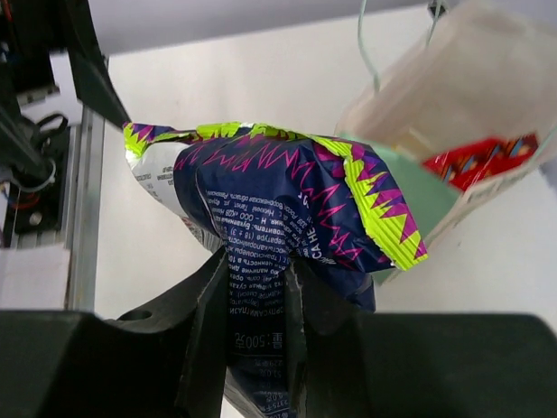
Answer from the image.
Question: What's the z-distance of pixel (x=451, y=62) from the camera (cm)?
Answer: Maybe 36.6 cm.

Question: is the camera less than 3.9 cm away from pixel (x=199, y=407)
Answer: Nope.

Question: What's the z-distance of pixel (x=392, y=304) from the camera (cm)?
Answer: Roughly 47.9 cm.

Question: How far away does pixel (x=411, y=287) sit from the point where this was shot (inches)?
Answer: Roughly 19.2 in.

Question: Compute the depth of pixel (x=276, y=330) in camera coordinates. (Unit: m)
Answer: It's 0.114 m away.

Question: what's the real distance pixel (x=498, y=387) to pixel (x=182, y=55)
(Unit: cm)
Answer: 77.9 cm or so.

